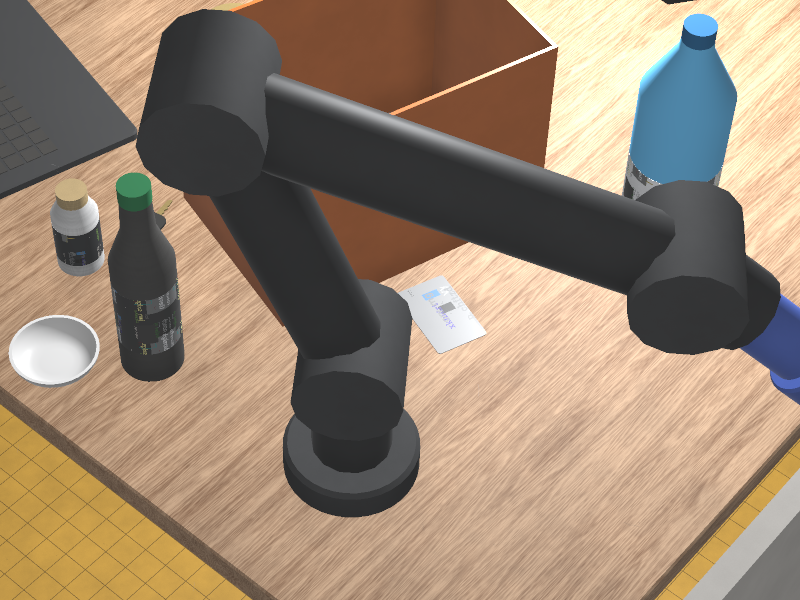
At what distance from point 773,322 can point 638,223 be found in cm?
14.8

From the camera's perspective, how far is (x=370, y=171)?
1.403 meters

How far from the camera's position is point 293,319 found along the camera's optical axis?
1531 millimetres

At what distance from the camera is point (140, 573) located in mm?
2684

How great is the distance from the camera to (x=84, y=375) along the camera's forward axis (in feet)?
5.790

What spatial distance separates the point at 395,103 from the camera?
6.632ft

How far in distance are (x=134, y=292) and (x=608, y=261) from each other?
45.8 cm

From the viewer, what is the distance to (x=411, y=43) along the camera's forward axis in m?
1.971

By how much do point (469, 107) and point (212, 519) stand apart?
442 mm

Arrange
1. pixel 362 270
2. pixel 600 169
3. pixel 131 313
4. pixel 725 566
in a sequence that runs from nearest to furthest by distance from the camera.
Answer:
pixel 725 566
pixel 131 313
pixel 362 270
pixel 600 169

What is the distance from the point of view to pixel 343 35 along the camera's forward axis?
75.00 inches

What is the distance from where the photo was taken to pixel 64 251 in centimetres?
184.5

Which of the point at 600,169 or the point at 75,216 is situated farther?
the point at 600,169

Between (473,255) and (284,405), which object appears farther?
(473,255)

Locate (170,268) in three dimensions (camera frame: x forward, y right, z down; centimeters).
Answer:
(169.2, -20.3, -2.8)

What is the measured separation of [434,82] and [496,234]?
0.616 m

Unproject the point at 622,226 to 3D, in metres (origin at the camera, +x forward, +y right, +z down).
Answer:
(1.453, 0.169, -0.056)

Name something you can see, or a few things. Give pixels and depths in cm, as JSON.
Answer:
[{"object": "card", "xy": [442, 314], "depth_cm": 184.8}, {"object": "bottle", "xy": [144, 287], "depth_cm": 168.5}]
